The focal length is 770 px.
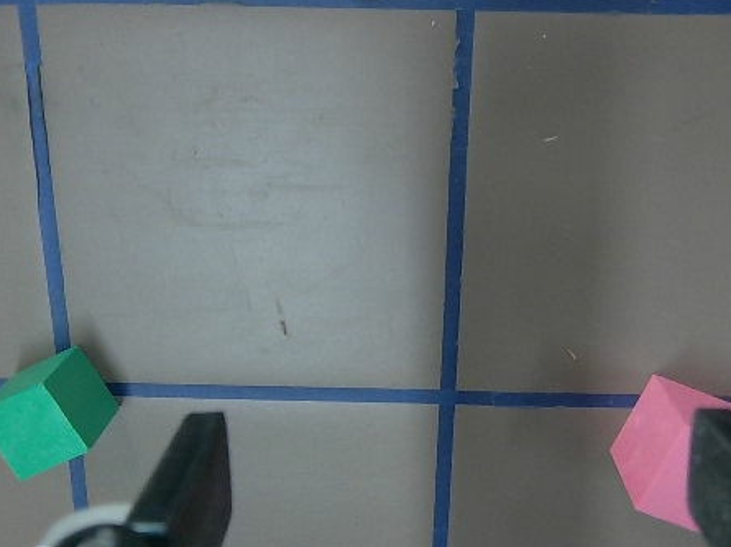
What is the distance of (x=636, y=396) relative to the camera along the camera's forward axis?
47.3cm

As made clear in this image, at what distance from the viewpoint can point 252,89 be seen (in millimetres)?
426

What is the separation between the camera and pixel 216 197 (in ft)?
1.47

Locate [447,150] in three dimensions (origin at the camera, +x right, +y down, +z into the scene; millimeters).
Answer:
(46, -70, 431)

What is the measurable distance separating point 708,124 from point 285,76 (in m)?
0.24

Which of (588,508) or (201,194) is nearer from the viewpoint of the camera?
(201,194)

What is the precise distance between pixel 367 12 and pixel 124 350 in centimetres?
25.2

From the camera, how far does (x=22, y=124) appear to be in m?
0.44

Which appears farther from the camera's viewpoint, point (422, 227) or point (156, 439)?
point (156, 439)

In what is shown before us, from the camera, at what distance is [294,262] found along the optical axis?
0.46 m

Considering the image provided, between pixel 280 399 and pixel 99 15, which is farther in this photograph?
pixel 280 399

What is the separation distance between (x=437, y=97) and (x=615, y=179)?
0.11 metres

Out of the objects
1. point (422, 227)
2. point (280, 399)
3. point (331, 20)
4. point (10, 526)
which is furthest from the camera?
point (10, 526)

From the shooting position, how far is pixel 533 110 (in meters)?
0.42

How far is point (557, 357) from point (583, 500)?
0.342 feet

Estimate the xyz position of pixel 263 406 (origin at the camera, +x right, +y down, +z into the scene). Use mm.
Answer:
(-64, 84, 492)

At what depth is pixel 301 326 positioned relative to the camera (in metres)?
0.47

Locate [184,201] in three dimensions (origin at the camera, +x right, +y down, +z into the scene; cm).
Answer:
(-10.5, -4.2, 45.0)

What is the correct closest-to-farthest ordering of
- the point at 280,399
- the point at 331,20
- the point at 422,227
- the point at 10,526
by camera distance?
the point at 331,20, the point at 422,227, the point at 280,399, the point at 10,526

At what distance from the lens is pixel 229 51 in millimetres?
420

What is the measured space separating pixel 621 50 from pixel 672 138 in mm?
58

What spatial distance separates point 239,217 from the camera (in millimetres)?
452

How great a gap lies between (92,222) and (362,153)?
6.47 inches
